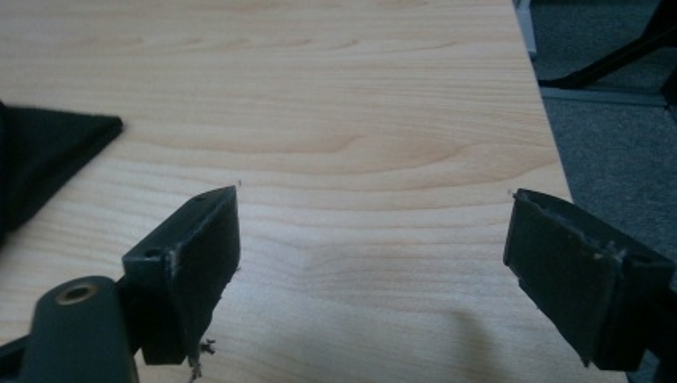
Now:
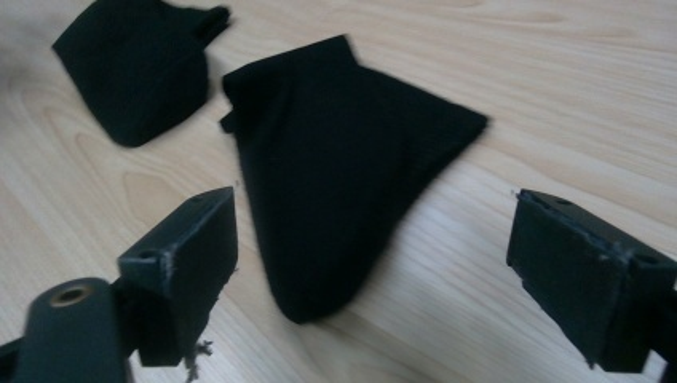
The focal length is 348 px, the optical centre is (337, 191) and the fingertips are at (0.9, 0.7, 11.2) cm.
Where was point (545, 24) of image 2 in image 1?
[190, 46]
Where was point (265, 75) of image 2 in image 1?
out of view
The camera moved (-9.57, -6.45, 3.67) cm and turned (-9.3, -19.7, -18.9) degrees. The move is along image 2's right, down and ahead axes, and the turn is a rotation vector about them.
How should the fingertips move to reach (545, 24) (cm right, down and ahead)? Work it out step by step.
Match in image 1: (190, 46)
Lens distortion: small
Corrected for the turn = (190, 46) rotated by (9.3, 19.7, 18.9) degrees = (373, -37)
Parallax in x = 373 - 545 = -172 px
Pixels from centre = 373 - 337 = 36 px
Depth = (focal length * move right - pixels from centre * move ahead) / parallax = (348 * (-9.57) - 36 * 3.67) / (-172) = (-3330.36 - 132.12) / (-172) = -3462.48 / (-172) = 20.1 cm
Right of the camera = (x - centre x) * depth / focal length = (545 - 337) * 20.1 / 348 = 12.0 cm
Down from the camera = (y - centre y) * depth / focal length = (24 - 191) * 20.1 / 348 = -9.6 cm
From the fingertips = (right, down, depth) - fingertips = (12.0, -9.6, 20.1) - (0.9, 0.7, 11.2) = (11.1, -10.3, 8.9) cm
If I closed now, would that point be between the fingertips? no
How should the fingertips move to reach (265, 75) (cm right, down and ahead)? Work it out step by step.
Match in image 1: out of view, so can't triangulate
Estimated depth: about 20.5 cm
Right of the camera = (x - centre x) * depth / focal length = (265 - 337) * 20.5 / 348 = -4.2 cm
Down from the camera = (y - centre y) * depth / focal length = (75 - 191) * 20.5 / 348 = -6.8 cm
From the fingertips = (right, down, depth) - fingertips = (-4.2, -6.8, 20.5) - (0.9, 0.7, 11.2) = (-5.1, -7.5, 9.3) cm
If I closed now, would that point be between the fingertips? no
